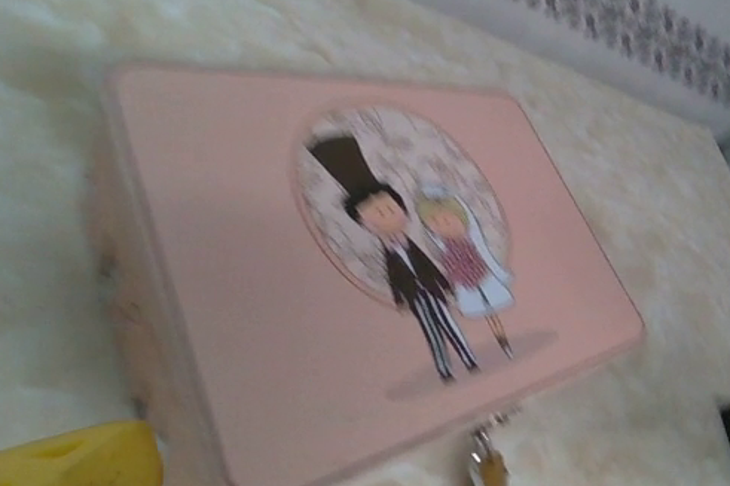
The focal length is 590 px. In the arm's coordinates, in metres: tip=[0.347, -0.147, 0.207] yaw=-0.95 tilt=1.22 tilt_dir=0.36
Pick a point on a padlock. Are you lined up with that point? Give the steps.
Padlock: pixel (488, 473)
Going straight down, the gripper lands: below the image
Error right in the image ≈ 0.141 m
Error up in the image ≈ 0.064 m
Image right, in the arm's axes = (cos(yaw), sin(yaw)) = (cos(-0.95), sin(-0.95)) = (0.582, -0.813)
Image up, in the arm's axes = (-sin(yaw), cos(yaw)) = (0.813, 0.582)
Move = error right · image right + error up · image up = 0.141 · (0.582, -0.813) + 0.064 · (0.813, 0.582) = (0.134, -0.077) m
Target = tip + move = (0.347, -0.147) + (0.134, -0.077) = (0.481, -0.224) m
Distance to move = √(0.134² + (-0.077)²) = 0.155 m
Lined up (within 0.02 m)? 0.155 ≥ 0.02, so no
